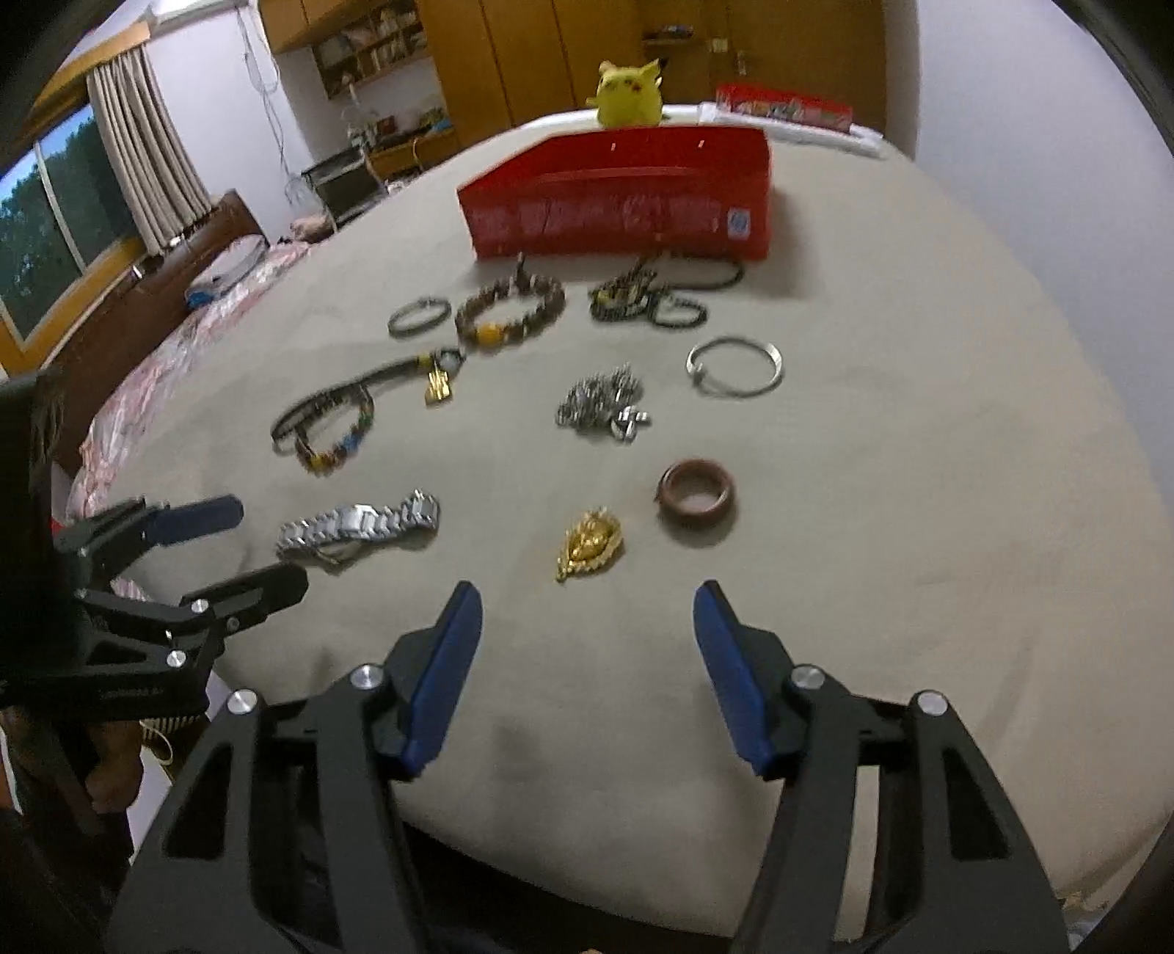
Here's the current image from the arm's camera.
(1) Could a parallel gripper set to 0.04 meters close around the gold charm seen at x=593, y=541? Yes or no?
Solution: yes
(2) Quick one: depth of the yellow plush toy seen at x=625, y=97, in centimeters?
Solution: It's roughly 58.8 centimeters from the lens.
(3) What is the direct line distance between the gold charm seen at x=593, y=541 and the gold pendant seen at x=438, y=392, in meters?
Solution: I get 0.131 meters.
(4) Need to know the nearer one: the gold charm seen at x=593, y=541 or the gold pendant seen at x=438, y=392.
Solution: The gold charm is closer to the camera.
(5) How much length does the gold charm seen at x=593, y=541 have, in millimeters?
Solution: Looks like 31 millimeters.
